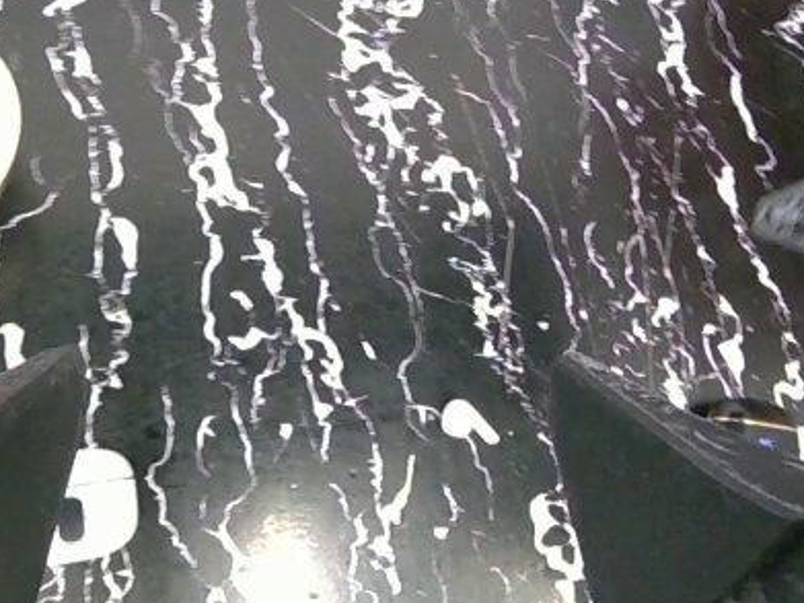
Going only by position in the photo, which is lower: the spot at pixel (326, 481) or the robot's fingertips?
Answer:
the spot at pixel (326, 481)
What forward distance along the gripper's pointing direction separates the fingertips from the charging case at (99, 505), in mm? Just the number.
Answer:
56
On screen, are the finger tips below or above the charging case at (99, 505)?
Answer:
above
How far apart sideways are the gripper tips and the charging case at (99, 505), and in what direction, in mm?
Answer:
92 to the left
